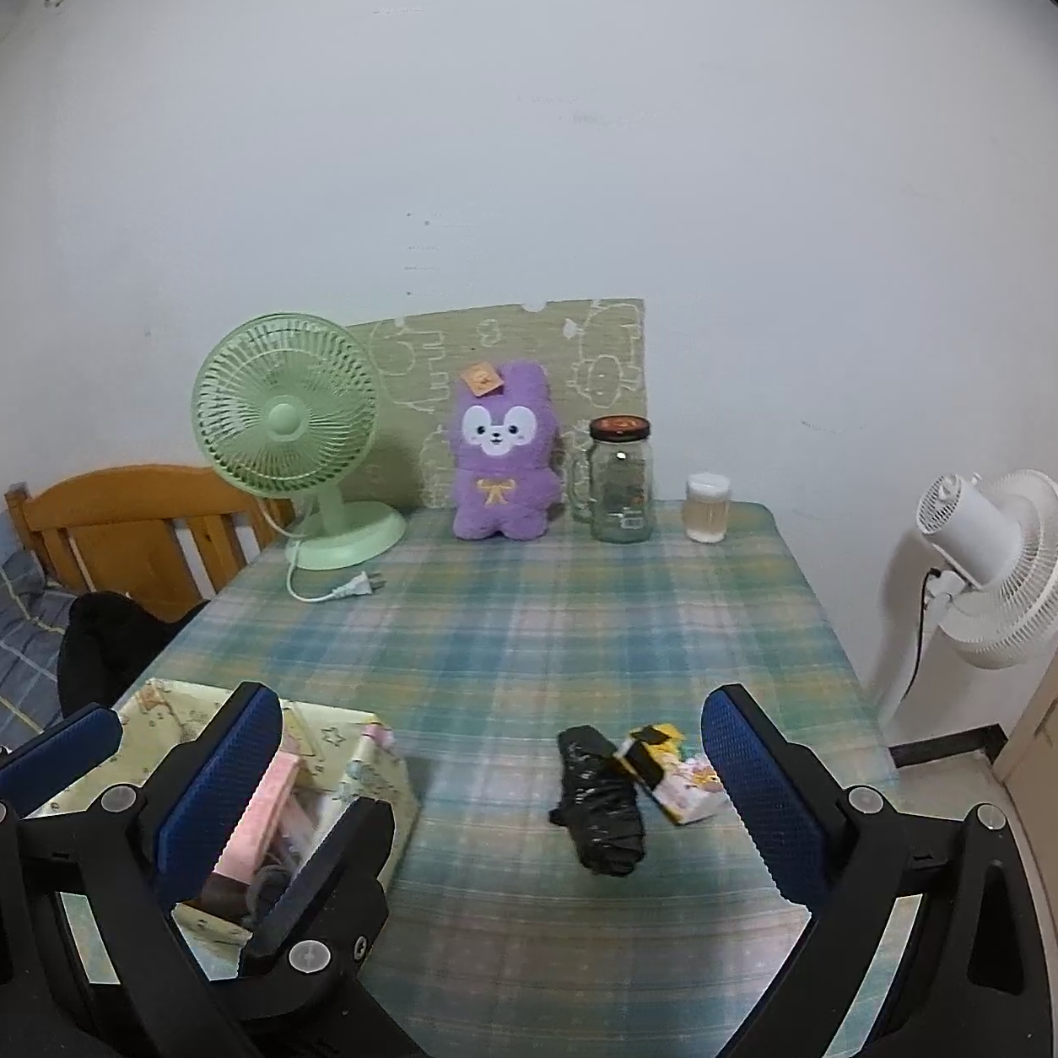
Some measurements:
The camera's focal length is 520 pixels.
Input: If the purple plush rabbit were slid straight toward the yellow-pink packet at x=679, y=772, would it move right or left across the image?
Output: right
Input: If you packed items into a bag while scanning the picture left to right, would the purple plush rabbit go in after the yellow-pink packet at x=679, y=772?
Output: no
Input: To get the purple plush rabbit sharp after focusing on the yellow-pink packet at x=679, y=772, would the focus have to move closer in?
Output: no
